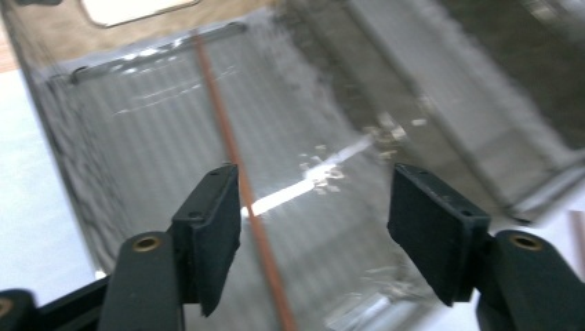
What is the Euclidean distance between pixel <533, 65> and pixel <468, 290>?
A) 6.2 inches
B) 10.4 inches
B)
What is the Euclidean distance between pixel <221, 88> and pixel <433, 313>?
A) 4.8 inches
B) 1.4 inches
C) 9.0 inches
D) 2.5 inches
C)
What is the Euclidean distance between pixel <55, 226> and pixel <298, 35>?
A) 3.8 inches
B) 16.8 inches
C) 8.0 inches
C)
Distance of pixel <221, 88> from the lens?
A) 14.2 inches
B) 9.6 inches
B)
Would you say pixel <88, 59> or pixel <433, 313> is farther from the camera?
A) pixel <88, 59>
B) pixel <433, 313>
A)
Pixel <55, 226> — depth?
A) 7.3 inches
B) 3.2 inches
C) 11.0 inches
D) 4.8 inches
A)
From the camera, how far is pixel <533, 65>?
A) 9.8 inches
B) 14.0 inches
A)
